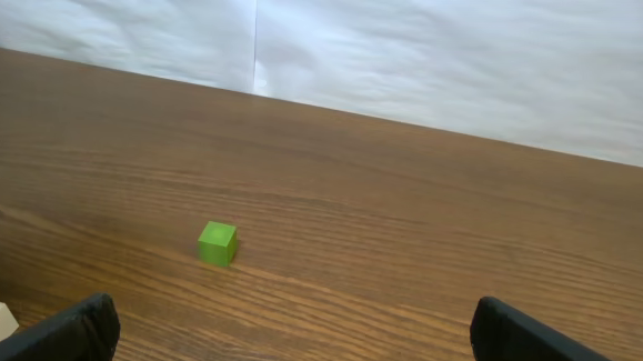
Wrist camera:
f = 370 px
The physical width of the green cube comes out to 0.03 metres.
